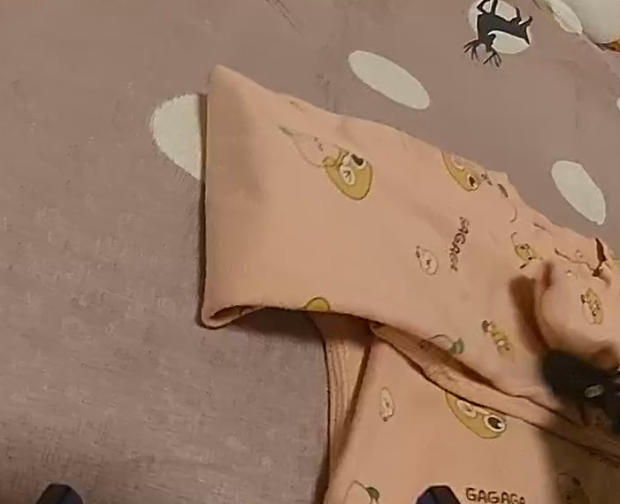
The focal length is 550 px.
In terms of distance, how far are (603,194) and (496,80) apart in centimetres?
13.5

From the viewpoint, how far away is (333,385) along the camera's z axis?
6.78 inches

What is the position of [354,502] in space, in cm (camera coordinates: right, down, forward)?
(1.4, 7.2, 14.6)

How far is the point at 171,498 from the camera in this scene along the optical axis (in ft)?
0.413

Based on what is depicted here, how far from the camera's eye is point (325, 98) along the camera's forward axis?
12.15 inches

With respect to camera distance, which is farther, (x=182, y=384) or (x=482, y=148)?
(x=482, y=148)

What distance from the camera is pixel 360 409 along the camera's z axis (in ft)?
0.552

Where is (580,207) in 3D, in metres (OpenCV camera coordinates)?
(0.221, -0.045, 0.405)

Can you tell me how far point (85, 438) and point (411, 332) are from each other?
121 millimetres

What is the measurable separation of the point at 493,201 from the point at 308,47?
0.150 meters

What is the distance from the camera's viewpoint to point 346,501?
14.5cm

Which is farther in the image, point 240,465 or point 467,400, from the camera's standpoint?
point 467,400

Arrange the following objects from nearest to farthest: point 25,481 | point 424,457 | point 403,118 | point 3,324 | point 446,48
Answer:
point 25,481, point 3,324, point 424,457, point 403,118, point 446,48

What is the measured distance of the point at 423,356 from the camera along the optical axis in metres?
0.197

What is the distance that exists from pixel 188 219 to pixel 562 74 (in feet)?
1.389

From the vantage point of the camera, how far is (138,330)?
0.509 ft

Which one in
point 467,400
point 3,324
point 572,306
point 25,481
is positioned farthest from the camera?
point 572,306

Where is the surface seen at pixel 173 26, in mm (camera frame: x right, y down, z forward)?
(-72, -129, 281)

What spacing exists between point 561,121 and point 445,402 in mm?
353

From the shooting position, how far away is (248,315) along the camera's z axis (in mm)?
178

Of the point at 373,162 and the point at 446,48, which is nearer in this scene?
the point at 373,162

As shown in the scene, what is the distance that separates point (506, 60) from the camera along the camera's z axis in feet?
1.445

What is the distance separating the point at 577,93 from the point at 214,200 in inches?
16.32
